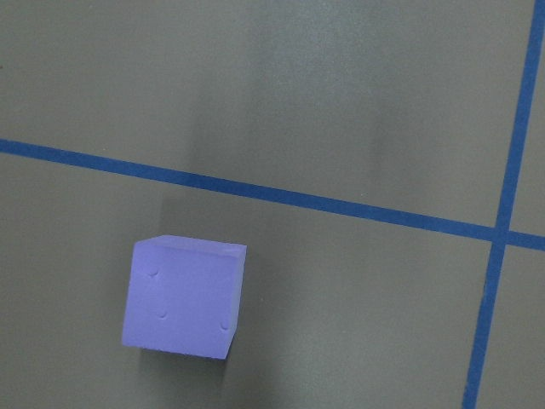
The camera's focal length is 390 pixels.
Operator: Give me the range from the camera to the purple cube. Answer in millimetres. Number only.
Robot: 227
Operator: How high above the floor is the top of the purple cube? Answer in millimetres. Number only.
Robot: 61
